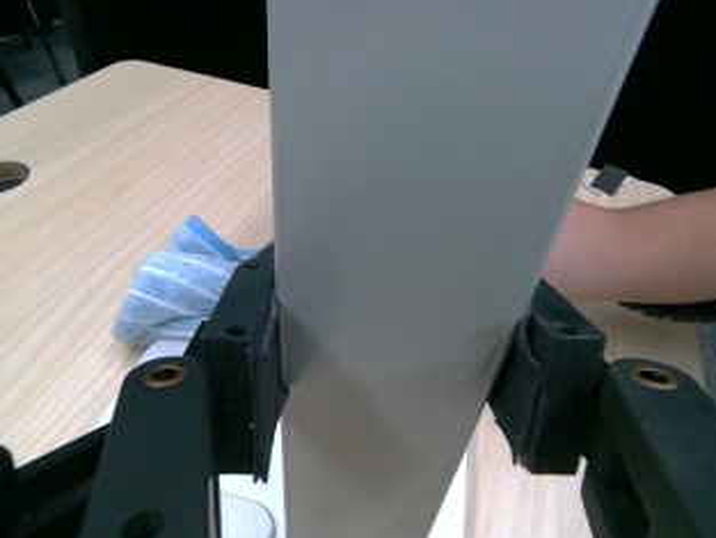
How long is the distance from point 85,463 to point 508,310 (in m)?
0.067

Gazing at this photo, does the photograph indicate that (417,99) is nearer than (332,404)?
Yes

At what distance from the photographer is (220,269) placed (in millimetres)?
270

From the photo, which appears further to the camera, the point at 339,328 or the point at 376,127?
the point at 339,328

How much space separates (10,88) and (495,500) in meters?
1.327

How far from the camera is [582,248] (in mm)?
250

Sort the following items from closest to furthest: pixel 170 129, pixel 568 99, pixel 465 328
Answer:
pixel 568 99 → pixel 465 328 → pixel 170 129

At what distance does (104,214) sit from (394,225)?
1.144 feet

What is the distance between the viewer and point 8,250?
1.071ft

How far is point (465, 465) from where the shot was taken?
0.240 meters

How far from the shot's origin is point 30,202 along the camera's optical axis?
1.202ft

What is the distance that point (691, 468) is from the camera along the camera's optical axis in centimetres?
5.5

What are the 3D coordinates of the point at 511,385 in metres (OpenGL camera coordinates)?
(0.027, -0.021, -0.088)

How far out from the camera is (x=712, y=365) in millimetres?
1191

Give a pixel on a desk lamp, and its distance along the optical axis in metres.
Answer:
[426, 225], 0.073 metres

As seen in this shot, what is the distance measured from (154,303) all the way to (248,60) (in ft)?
3.695

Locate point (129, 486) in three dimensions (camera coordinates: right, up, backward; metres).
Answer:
(-0.024, -0.023, -0.050)

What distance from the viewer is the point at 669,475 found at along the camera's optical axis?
0.178ft
